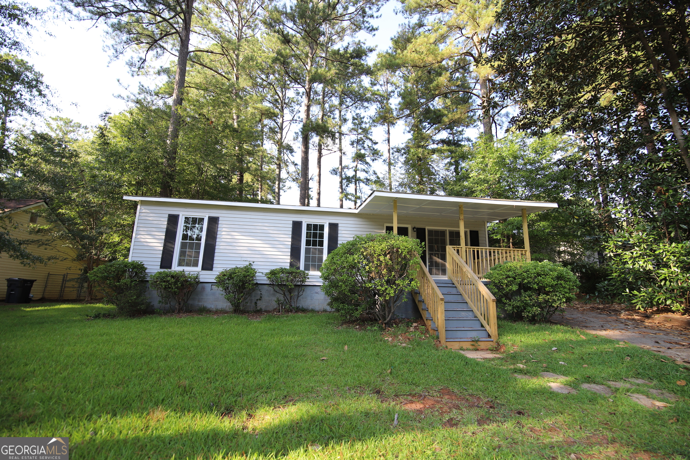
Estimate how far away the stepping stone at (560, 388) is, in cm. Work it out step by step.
Opposite edges: (548, 385), (576, 392)
Real size ~ 35.3 cm
Size in the image = sqrt((576 - 548)**2 + (392 - 385)**2) = 29 px
Focal length ~ 290 px
Distance from the camera = focal length * real size / size in the image = 290 * 35.3 / 29 = 353.0 cm
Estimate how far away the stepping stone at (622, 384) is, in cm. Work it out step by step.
Opposite edges: (609, 383), (633, 386)
Real size ~ 31.1 cm
Size in the image = sqrt((633 - 609)**2 + (386 - 383)**2) = 24 px
Distance from the camera = focal length * real size / size in the image = 290 * 31.1 / 24 = 375.8 cm
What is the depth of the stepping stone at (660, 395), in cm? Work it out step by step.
Opposite edges: (648, 390), (677, 398)
Real size ~ 35.3 cm
Size in the image = sqrt((677 - 648)**2 + (398 - 390)**2) = 30 px
Distance from the camera = focal length * real size / size in the image = 290 * 35.3 / 30 = 341.2 cm
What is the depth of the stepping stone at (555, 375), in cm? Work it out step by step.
Opposite edges: (540, 374), (565, 376)
Real size ~ 34.0 cm
Size in the image = sqrt((565 - 540)**2 + (376 - 374)**2) = 25 px
Distance from the camera = focal length * real size / size in the image = 290 * 34.0 / 25 = 394.4 cm
